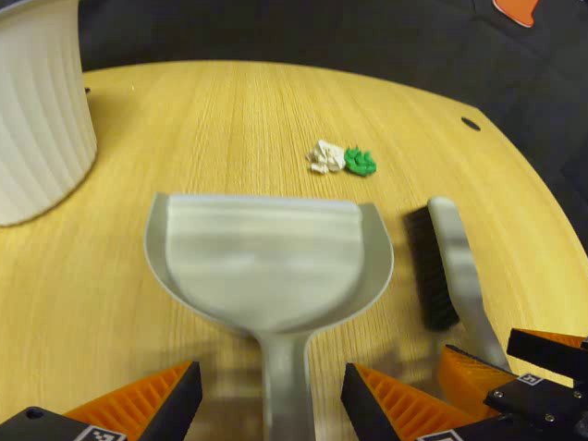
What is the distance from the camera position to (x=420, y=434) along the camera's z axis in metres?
0.075

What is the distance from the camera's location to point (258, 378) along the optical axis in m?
0.188

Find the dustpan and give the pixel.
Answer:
(269, 262)

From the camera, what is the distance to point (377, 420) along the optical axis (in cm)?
9.3

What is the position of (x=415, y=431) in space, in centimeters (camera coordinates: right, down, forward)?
(4.9, 8.7, 7.7)

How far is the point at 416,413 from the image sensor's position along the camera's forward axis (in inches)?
3.51

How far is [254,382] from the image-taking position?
7.33 inches

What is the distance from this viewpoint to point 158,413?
3.32 inches

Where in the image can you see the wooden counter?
(48, 318)

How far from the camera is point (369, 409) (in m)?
0.105

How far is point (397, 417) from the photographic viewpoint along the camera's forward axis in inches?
3.49

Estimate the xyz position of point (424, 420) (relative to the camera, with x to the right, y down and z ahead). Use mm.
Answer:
(55, 87, 83)
